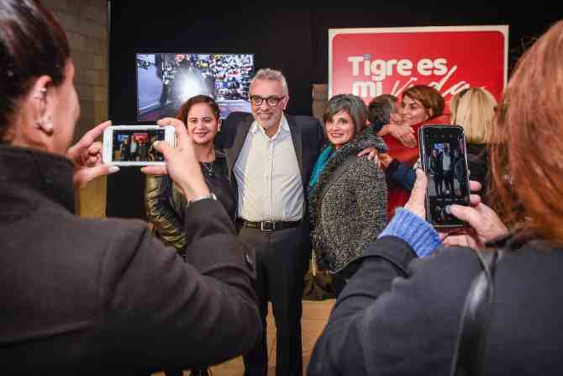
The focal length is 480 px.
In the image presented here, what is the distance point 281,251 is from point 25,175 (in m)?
2.28

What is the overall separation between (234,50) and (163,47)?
0.78 metres

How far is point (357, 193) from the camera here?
255cm

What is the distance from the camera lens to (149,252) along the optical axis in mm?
705

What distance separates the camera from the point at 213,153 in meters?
3.05

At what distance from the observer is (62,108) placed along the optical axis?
0.77 m

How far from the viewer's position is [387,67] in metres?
4.41

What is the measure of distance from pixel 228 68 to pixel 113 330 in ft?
15.2

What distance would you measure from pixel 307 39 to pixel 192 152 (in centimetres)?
411

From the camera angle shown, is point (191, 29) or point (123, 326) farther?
point (191, 29)

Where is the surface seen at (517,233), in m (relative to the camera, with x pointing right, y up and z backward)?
(0.32, -0.06, -0.67)

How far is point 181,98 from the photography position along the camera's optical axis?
16.8 ft

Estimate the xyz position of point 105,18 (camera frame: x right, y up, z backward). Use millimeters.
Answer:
(-1976, 1895, -5438)

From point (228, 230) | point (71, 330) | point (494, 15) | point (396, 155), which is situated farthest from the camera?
point (494, 15)

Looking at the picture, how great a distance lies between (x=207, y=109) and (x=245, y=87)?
2.09 metres

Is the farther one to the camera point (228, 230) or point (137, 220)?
point (228, 230)

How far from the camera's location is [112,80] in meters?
5.25

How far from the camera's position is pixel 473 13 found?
4.77m

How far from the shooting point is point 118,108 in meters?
5.25

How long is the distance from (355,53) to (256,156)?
189 centimetres

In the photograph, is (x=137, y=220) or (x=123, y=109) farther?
(x=123, y=109)

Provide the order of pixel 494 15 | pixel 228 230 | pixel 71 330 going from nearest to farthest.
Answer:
pixel 71 330
pixel 228 230
pixel 494 15

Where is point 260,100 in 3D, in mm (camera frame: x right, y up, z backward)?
(-136, 554, -3070)
